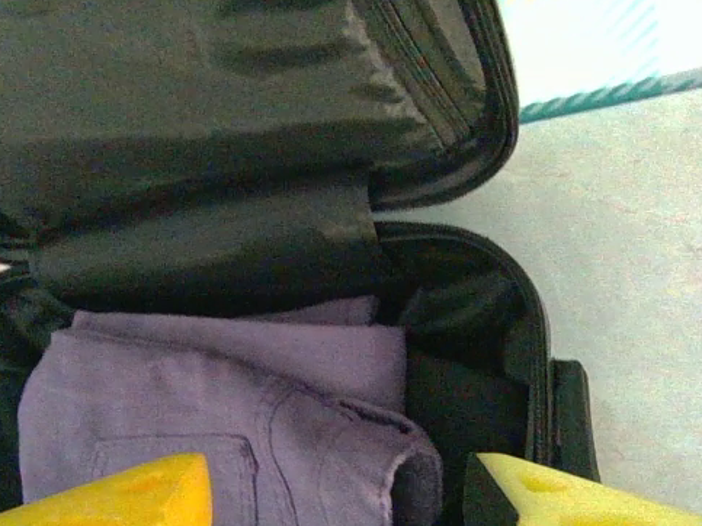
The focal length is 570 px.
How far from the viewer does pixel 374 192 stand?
250 mm

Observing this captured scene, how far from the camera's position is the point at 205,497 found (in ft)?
0.30

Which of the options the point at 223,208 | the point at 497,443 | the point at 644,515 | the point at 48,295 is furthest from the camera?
the point at 48,295

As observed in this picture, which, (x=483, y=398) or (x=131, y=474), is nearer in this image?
(x=131, y=474)

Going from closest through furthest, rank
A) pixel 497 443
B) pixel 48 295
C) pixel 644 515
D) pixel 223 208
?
1. pixel 644 515
2. pixel 497 443
3. pixel 223 208
4. pixel 48 295

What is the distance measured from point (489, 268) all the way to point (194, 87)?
0.448ft

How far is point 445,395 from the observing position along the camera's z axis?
242 mm

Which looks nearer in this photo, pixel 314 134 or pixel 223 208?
pixel 314 134

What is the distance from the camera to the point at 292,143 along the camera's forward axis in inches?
9.50

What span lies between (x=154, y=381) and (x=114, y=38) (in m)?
0.18

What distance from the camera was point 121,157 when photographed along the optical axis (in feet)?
0.86

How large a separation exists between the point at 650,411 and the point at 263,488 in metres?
0.19

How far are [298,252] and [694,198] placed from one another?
8.06 inches

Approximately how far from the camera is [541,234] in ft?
1.08

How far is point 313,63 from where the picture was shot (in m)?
0.20

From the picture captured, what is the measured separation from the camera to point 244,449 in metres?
0.27

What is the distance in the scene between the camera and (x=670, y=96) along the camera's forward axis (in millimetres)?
320

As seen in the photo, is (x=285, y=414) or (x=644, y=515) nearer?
(x=644, y=515)

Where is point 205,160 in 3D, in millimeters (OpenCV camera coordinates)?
(-67, -47, 260)

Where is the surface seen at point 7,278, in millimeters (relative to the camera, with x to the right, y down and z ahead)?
(-216, 10, 349)

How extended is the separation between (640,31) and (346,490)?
10.47 inches

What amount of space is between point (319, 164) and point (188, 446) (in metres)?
0.16

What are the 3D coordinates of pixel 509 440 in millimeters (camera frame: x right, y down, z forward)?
(60, 68, 218)
